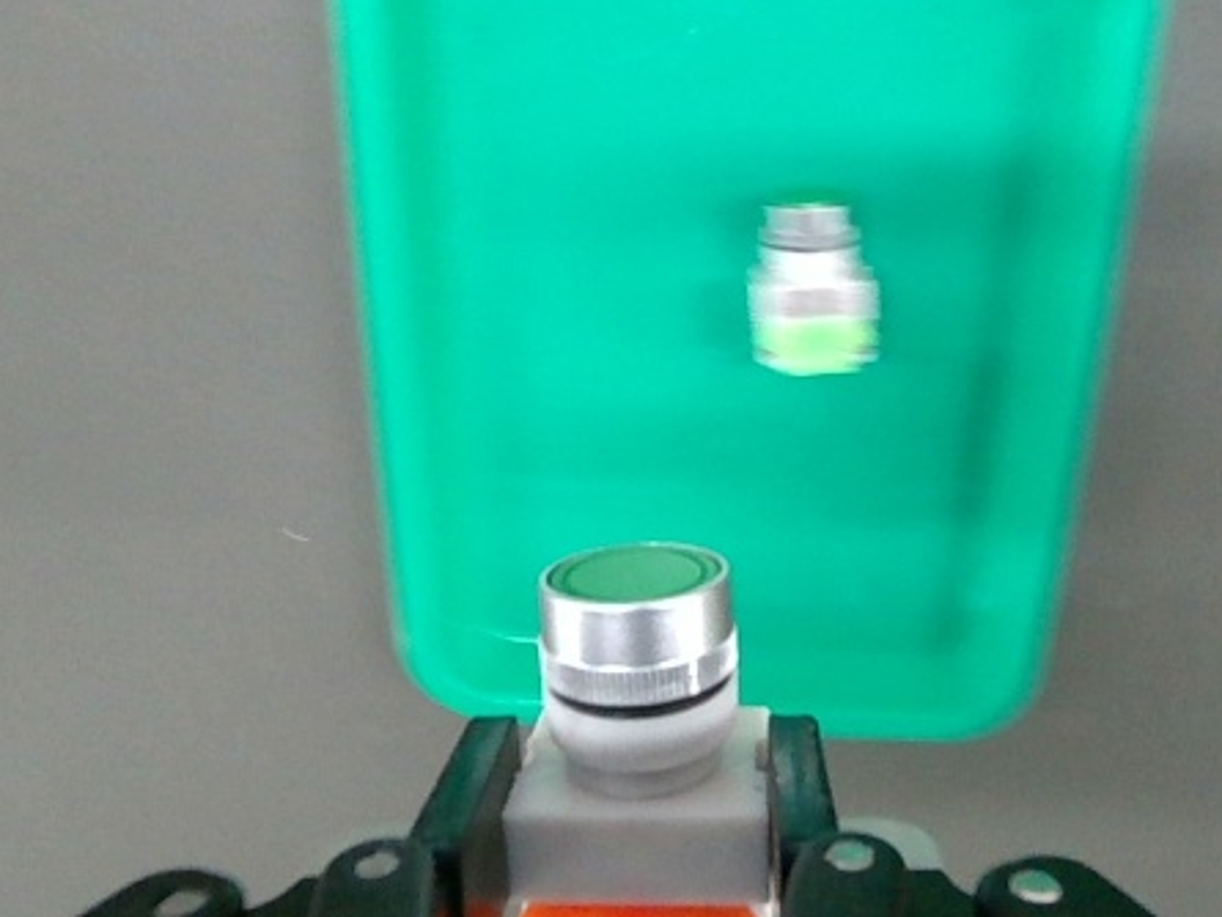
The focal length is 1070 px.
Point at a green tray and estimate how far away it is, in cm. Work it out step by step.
Location: (597, 64)
Endpoints: (364, 291), (1107, 314)
Size in the image = √((1107 - 364)² + (314 - 291)²) = 743 px
True size ≈ 26.4 cm
Depth = focal length × true size / size in the image = 1070 × 26.4 / 743 = 38.0 cm
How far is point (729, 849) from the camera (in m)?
0.141
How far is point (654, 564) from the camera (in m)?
0.154
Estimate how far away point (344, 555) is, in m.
0.459
